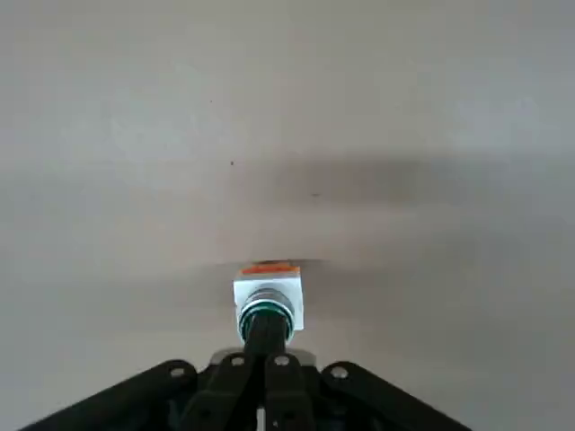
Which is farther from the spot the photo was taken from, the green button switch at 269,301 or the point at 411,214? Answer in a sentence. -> Of the green button switch at 269,301 and the point at 411,214, the one with the larger depth is the point at 411,214.
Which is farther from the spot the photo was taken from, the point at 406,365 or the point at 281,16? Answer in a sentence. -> Of the point at 406,365 and the point at 281,16, the one with the larger depth is the point at 406,365.
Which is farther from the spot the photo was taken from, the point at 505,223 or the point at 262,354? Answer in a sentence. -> Of the point at 505,223 and the point at 262,354, the one with the larger depth is the point at 505,223.
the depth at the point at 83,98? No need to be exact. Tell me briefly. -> The camera depth at the point at 83,98 is 21 cm.
